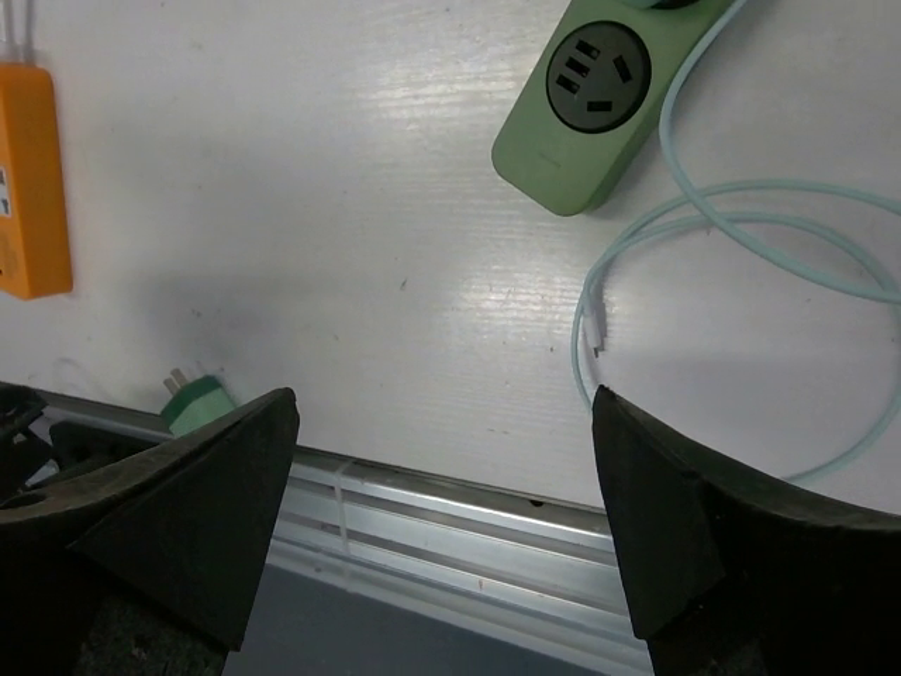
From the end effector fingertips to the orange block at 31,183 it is 38 cm.
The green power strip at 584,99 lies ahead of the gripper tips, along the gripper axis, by 11 cm.
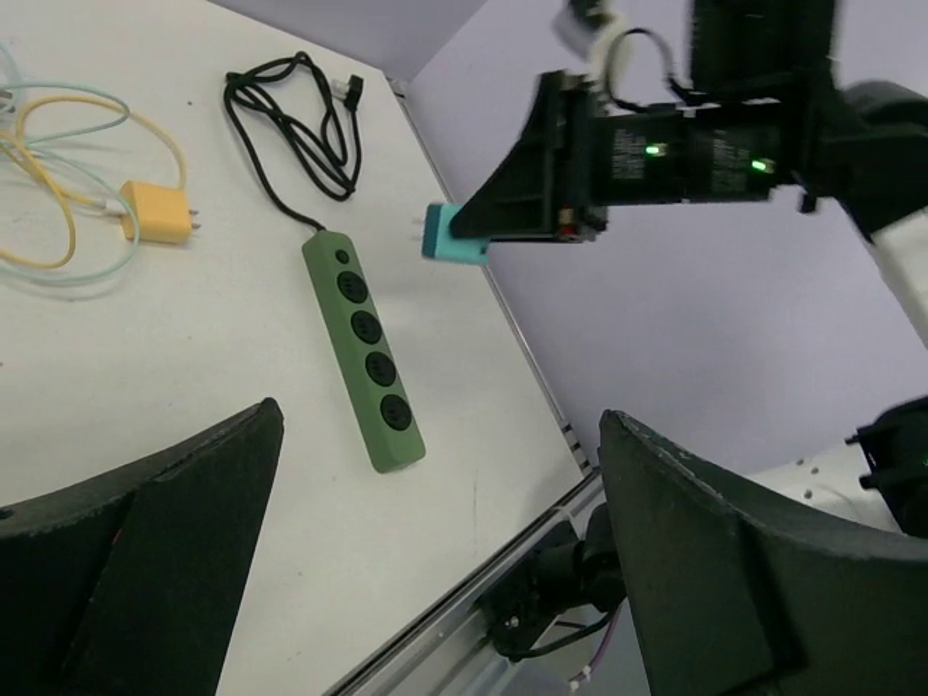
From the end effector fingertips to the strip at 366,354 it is 40 cm.
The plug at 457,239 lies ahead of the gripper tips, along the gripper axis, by 24 cm.
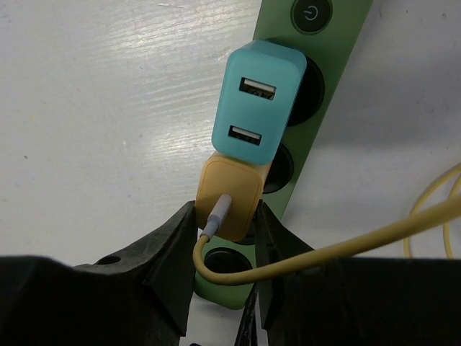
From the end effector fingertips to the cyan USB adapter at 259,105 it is 7 cm.
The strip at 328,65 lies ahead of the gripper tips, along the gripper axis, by 3 cm.
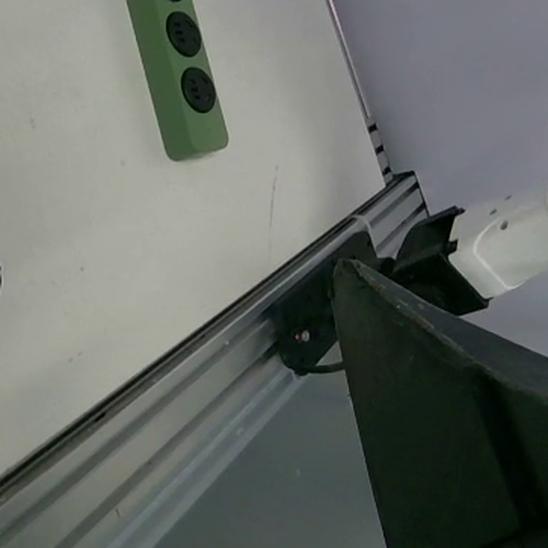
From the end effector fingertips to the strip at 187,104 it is 31 cm.
